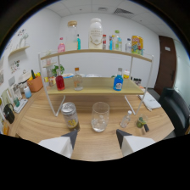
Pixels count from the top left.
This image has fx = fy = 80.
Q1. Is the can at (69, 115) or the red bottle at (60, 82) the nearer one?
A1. can

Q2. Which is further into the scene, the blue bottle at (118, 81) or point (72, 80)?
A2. point (72, 80)

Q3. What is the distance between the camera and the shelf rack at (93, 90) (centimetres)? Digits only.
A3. 32.0

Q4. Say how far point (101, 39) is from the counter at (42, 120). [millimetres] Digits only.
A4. 498

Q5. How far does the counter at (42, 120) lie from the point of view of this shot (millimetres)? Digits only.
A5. 337

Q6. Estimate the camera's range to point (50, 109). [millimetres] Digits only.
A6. 423

